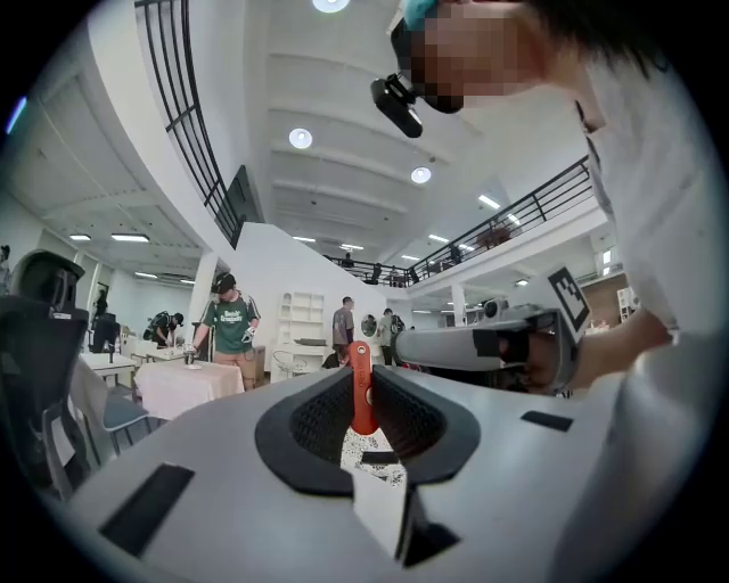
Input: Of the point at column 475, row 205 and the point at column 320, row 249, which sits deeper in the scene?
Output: The point at column 320, row 249.
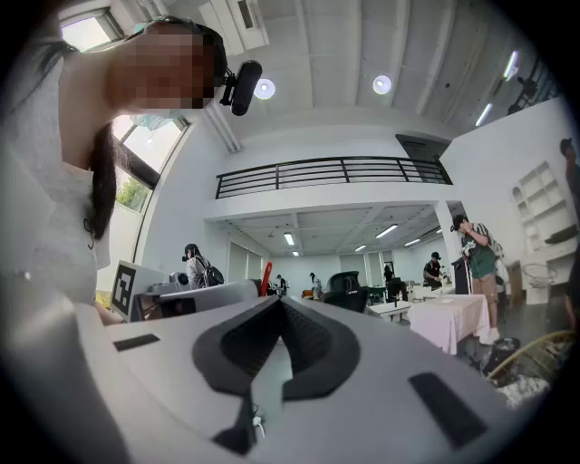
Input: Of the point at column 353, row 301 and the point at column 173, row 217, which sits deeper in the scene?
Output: The point at column 173, row 217.
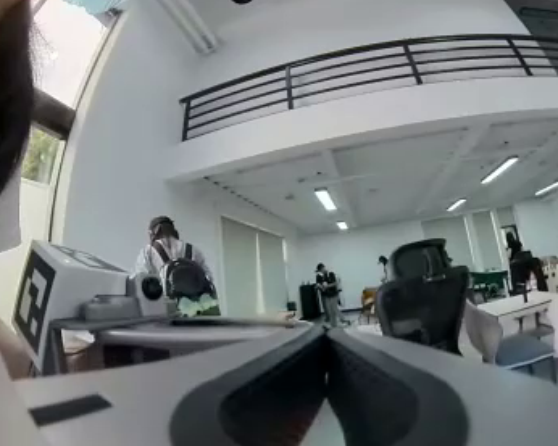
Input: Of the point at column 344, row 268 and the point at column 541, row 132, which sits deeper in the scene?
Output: The point at column 344, row 268.
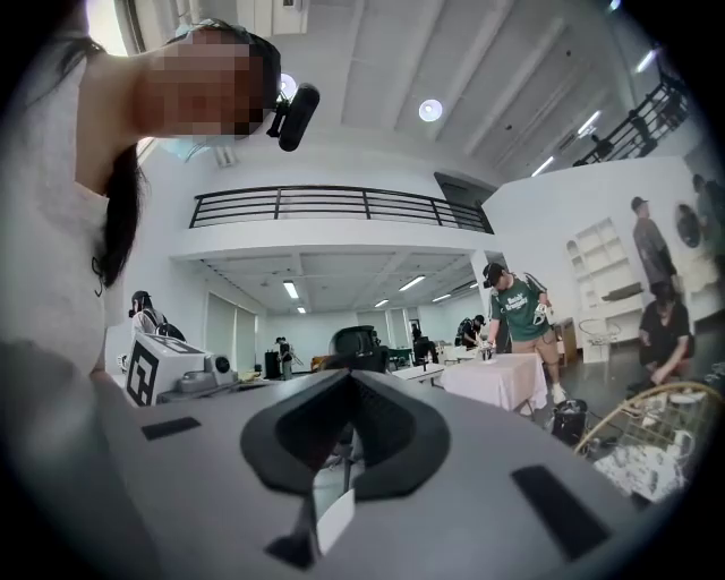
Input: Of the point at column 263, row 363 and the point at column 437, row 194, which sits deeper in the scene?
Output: The point at column 263, row 363.
